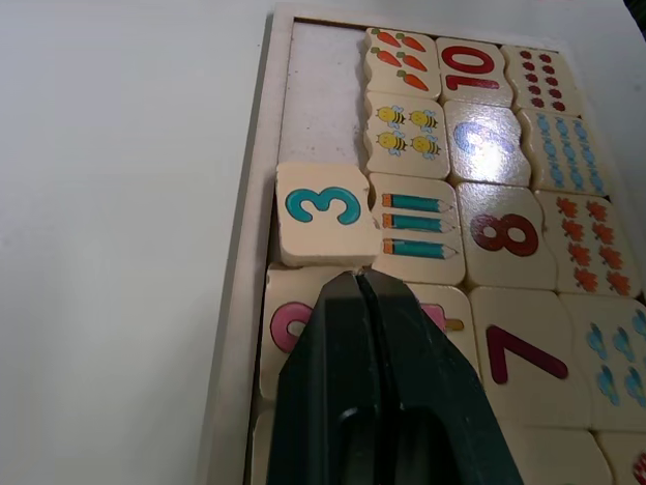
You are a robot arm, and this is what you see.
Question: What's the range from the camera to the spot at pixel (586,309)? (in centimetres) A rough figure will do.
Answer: 12 centimetres

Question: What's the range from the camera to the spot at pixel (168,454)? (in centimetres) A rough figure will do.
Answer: 9 centimetres

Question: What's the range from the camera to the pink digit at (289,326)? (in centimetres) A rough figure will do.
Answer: 10 centimetres

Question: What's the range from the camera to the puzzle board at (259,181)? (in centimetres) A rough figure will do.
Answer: 13 centimetres

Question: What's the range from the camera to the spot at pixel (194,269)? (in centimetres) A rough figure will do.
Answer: 11 centimetres

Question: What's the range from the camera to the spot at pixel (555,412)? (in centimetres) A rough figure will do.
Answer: 10 centimetres

